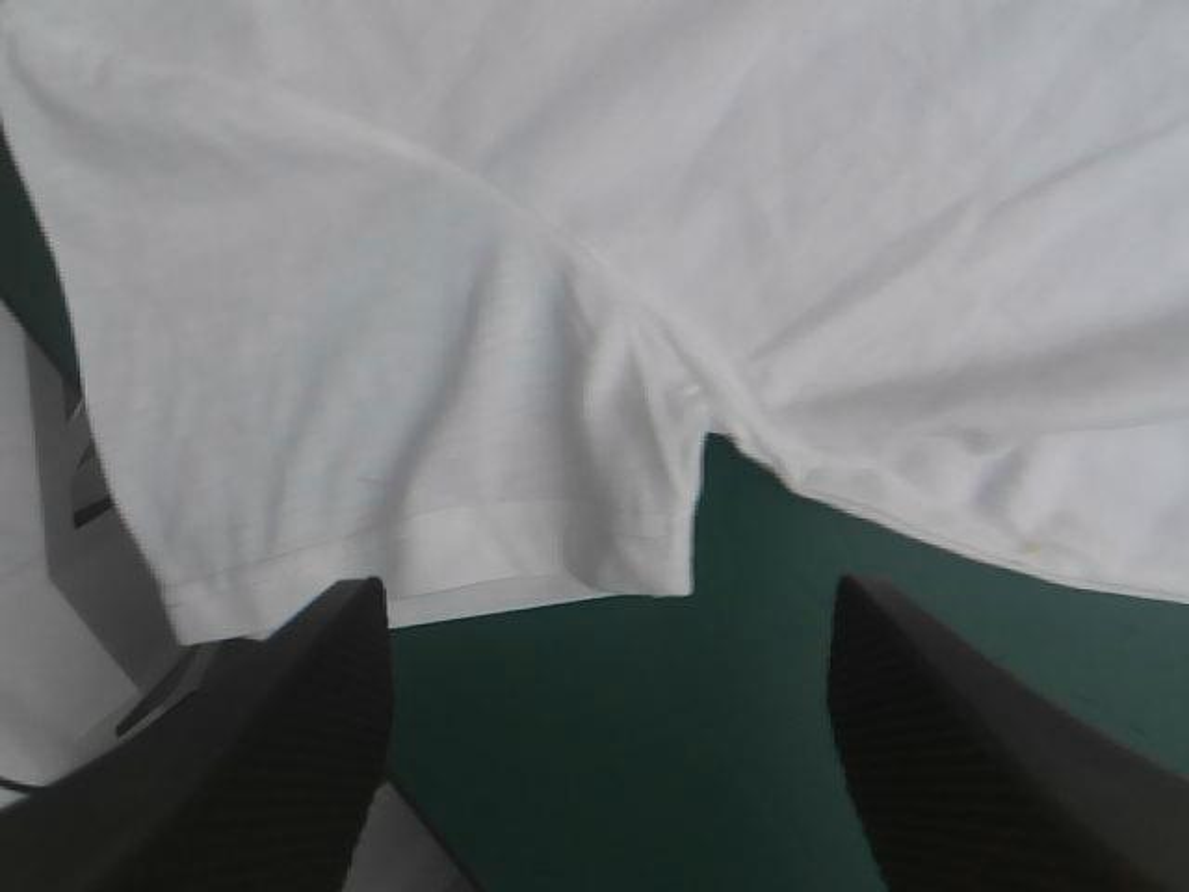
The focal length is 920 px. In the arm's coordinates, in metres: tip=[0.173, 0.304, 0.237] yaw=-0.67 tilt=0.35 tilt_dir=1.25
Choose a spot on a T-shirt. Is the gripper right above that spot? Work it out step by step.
T-shirt: pixel (428, 274)
Going straight down, the gripper lands at: (656, 503)
Error right in the image ~ -0.072 m
Error up in the image ~ 0.065 m
Image right, in the arm's axes = (cos(yaw), sin(yaw)) = (cos(-0.67), sin(-0.67)) = (0.784, -0.621)
Image up, in the arm's axes = (-sin(yaw), cos(yaw)) = (0.621, 0.784)
Move = error right * image right + error up * image up = -0.072 * (0.784, -0.621) + 0.065 * (0.621, 0.784) = (-0.016, 0.096) m
Goal = tip + move = (0.173, 0.304) + (-0.016, 0.096) = (0.157, 0.400) m
Length of the move = sqrt((-0.016)**2 + 0.096**2) = 0.097 m
Lined up (within 0.02 m)? 0.097 >= 0.02, so no
